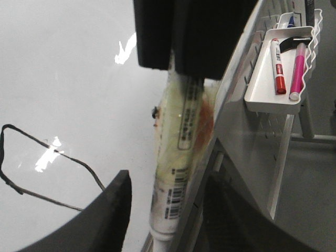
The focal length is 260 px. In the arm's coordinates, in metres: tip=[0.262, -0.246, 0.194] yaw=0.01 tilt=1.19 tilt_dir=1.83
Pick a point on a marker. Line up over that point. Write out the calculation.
Marker: pixel (181, 157)
Going straight down, the gripper lands at: (167, 189)
Error right in the picture ≈ 0.013 m
Error up in the picture ≈ 0.006 m
Picture right, in the arm's axes = (cos(yaw), sin(yaw)) = (cos(0.01), sin(0.01)) = (1.000, 0.010)
Picture up, in the arm's axes = (-sin(yaw), cos(yaw)) = (-0.010, 1.000)
Move = error right · picture right + error up · picture up = 0.013 · (1.000, 0.010) + 0.006 · (-0.010, 1.000) = (0.013, 0.006) m
New position = tip + move = (0.262, -0.246) + (0.013, 0.006) = (0.275, -0.240) m
Distance to move = √(0.013² + 0.006²) = 0.014 m
Lined up already (within 0.02 m)? 0.014 < 0.02, so yes
